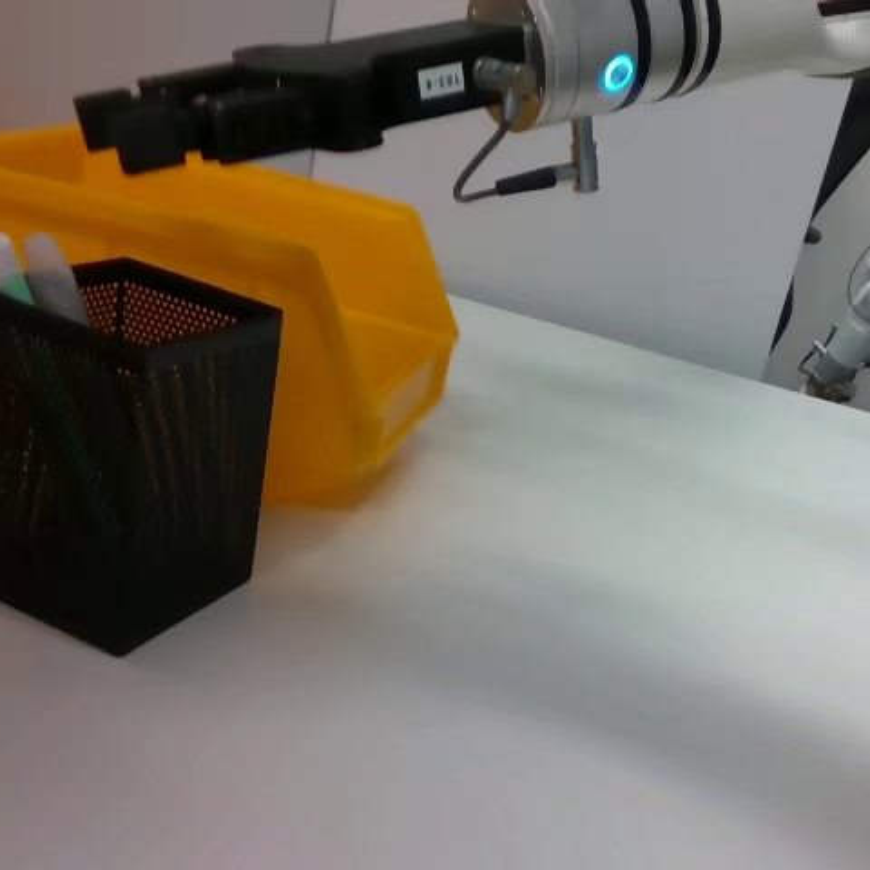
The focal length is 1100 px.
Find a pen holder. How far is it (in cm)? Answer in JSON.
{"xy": [122, 430], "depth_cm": 34.4}
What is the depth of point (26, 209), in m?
0.458
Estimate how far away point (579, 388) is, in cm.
74.3
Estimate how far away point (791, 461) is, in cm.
69.3
